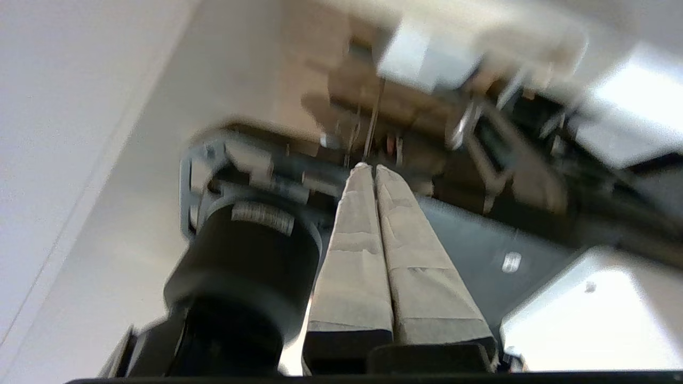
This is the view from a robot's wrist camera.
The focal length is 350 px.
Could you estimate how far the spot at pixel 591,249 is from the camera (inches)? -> 10.2 in
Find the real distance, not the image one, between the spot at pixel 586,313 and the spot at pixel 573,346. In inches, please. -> 1.2 in
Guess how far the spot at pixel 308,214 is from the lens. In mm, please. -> 224 mm
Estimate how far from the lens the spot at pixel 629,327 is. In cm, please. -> 24.0 cm
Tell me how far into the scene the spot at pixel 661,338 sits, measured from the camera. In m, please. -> 0.222 m
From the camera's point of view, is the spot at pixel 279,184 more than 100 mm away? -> Yes
